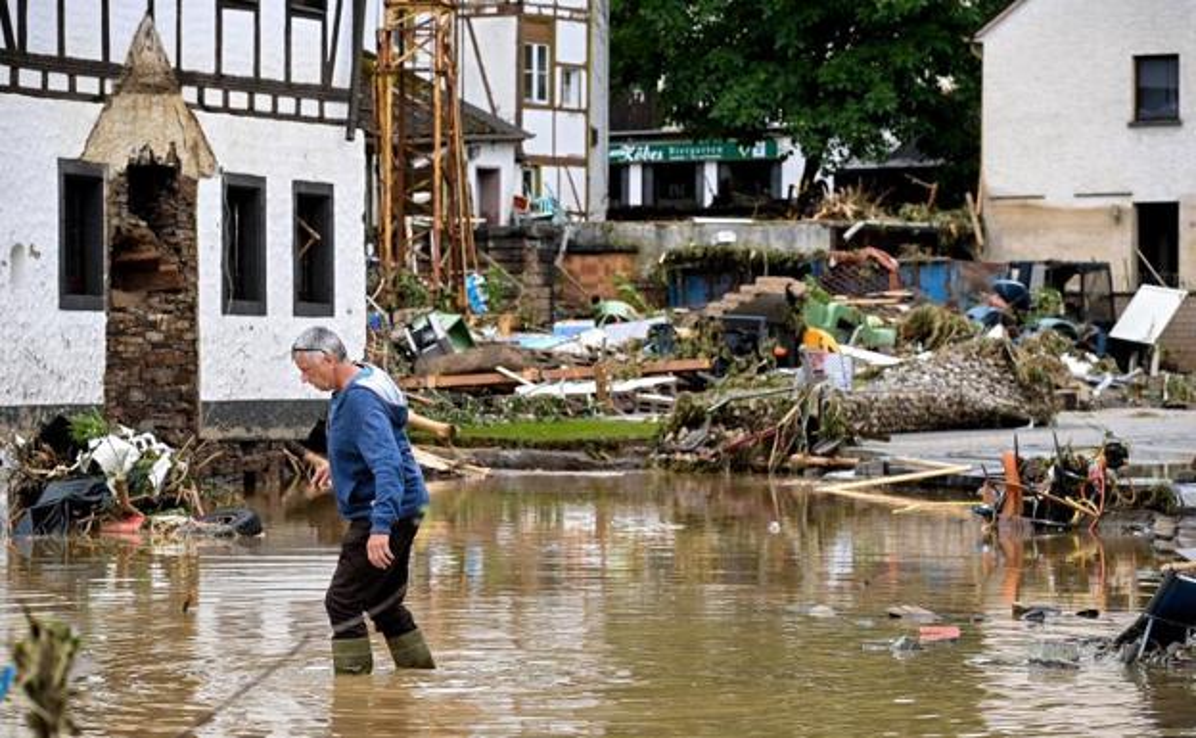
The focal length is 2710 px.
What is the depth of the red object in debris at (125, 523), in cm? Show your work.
Edges: (99, 530), (145, 522)
Actual span ≈ 36.8 cm
Apparent span = sqrt((145 - 99)^2 + (530 - 522)^2) = 47 px
Distance = focal length * actual span / apparent span = 2710 * 36.8 / 47 = 2121.9 cm
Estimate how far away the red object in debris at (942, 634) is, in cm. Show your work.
Edges: (917, 635), (961, 631)
Actual span ≈ 23.2 cm
Apparent span = sqrt((961 - 917)^2 + (635 - 631)^2) = 44 px
Distance = focal length * actual span / apparent span = 2710 * 23.2 / 44 = 1428.9 cm
